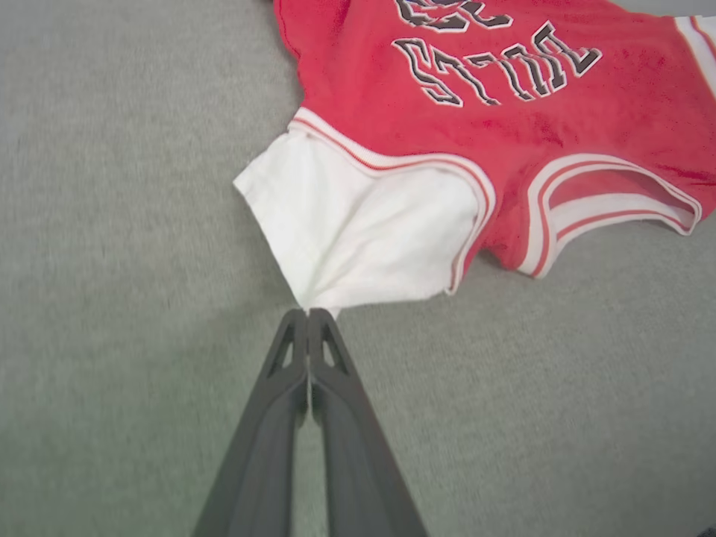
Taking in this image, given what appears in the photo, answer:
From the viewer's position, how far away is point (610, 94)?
0.953 ft

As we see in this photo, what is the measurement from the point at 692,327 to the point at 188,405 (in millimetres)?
300

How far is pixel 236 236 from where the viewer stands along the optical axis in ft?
0.596

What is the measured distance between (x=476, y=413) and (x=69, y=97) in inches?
11.43

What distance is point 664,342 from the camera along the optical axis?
0.775 feet

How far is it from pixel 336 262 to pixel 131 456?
11.6 centimetres

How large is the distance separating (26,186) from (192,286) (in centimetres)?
10.7

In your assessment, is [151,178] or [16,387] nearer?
[16,387]

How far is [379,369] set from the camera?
0.181 m

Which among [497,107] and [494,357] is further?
[497,107]

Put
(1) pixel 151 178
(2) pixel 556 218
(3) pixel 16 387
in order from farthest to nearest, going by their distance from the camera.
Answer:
(2) pixel 556 218 → (1) pixel 151 178 → (3) pixel 16 387

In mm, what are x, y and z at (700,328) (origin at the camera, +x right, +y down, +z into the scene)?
(218, 38, 249)

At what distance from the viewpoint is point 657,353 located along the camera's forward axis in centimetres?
23.2

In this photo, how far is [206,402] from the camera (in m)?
0.154

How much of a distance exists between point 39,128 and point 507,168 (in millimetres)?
277

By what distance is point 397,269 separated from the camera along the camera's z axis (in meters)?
0.159

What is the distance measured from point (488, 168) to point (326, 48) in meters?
0.135

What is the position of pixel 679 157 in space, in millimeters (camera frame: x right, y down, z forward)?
(233, -81, 280)

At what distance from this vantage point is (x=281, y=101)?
225mm

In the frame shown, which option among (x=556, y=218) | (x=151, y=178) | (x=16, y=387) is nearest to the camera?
(x=16, y=387)

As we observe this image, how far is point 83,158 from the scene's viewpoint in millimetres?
179

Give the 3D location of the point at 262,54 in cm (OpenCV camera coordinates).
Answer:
(-6.6, -14.9, 24.2)
